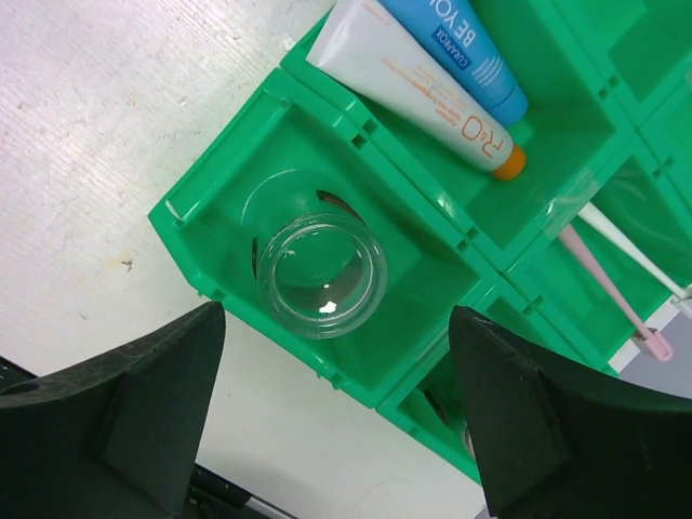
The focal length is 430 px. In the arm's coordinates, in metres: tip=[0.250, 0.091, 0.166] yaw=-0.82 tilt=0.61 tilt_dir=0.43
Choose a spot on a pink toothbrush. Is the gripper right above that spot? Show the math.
Pink toothbrush: at (610, 292)
Where the gripper would land: (304, 251)
Offset right in the picture ≈ 0.253 m
Offset up in the picture ≈ -0.062 m
Picture right, in the arm's axes = (cos(yaw), sin(yaw)) = (cos(-0.82), sin(-0.82)) = (0.682, -0.731)
Picture up, in the arm's axes = (-sin(yaw), cos(yaw)) = (0.731, 0.682)
Move = offset right × picture right + offset up × picture up = 0.253 × (0.682, -0.731) + (-0.062) × (0.731, 0.682) = (0.127, -0.227) m
Goal = tip + move = (0.250, 0.091) + (0.127, -0.227) = (0.377, -0.136) m
Length of the move = √(0.127² + (-0.227)²) = 0.260 m
Lined up (within 0.02 m)? 0.260 ≥ 0.02, so no
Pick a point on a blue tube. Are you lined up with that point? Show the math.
Blue tube: at (454, 42)
Where the gripper would land: (304, 251)
Offset right in the picture ≈ 0.096 m
Offset up in the picture ≈ 0.112 m
Picture right, in the arm's axes = (cos(yaw), sin(yaw)) = (cos(-0.82), sin(-0.82)) = (0.682, -0.731)
Picture up, in the arm's axes = (-sin(yaw), cos(yaw)) = (0.731, 0.682)
Move = offset right × picture right + offset up × picture up = 0.096 × (0.682, -0.731) + 0.112 × (0.731, 0.682) = (0.147, 0.006) m
Goal = tip + move = (0.250, 0.091) + (0.147, 0.006) = (0.397, 0.097) m
Length of the move = √(0.147² + 0.006²) = 0.147 m
Lined up (within 0.02 m)? 0.147 ≥ 0.02, so no
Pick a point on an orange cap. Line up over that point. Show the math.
Orange cap: at (510, 164)
Where the gripper would land: (304, 251)
Offset right in the picture ≈ 0.153 m
Offset up in the picture ≈ 0.039 m
Picture right, in the arm's axes = (cos(yaw), sin(yaw)) = (cos(-0.82), sin(-0.82)) = (0.682, -0.731)
Picture up, in the arm's axes = (-sin(yaw), cos(yaw)) = (0.731, 0.682)
Move = offset right × picture right + offset up × picture up = 0.153 × (0.682, -0.731) + 0.039 × (0.731, 0.682) = (0.133, -0.085) m
Goal = tip + move = (0.250, 0.091) + (0.133, -0.085) = (0.383, 0.006) m
Length of the move = √(0.133² + (-0.085)²) = 0.158 m
Lined up before moving (within 0.02 m)? 0.158 ≥ 0.02, so no
